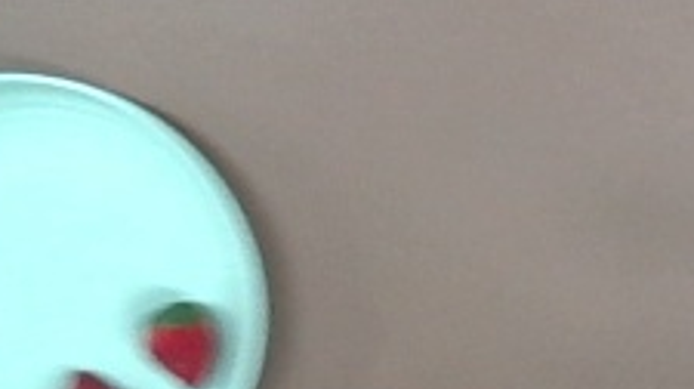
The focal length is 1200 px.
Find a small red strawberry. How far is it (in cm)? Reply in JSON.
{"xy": [183, 338], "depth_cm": 51.6}
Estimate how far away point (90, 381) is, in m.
0.534
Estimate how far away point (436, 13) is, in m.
0.514
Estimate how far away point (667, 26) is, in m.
0.516
